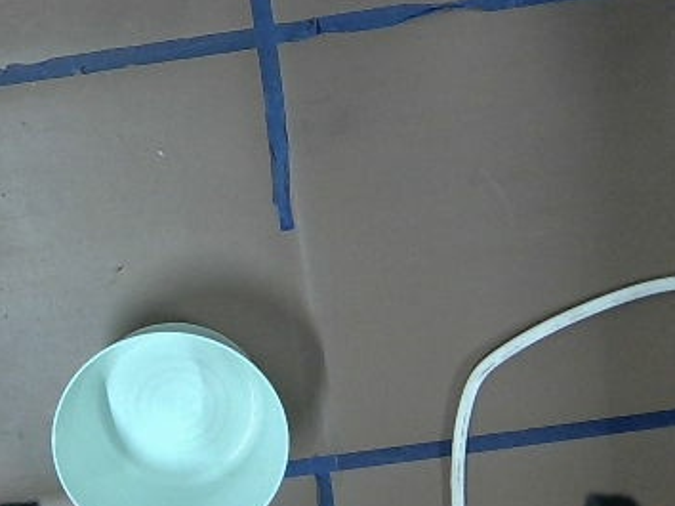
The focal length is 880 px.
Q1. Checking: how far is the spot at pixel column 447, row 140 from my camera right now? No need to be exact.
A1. Approximately 46 cm

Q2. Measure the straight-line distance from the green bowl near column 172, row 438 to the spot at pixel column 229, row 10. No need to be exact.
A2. Approximately 23 cm

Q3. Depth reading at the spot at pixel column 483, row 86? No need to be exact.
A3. Approximately 45 cm

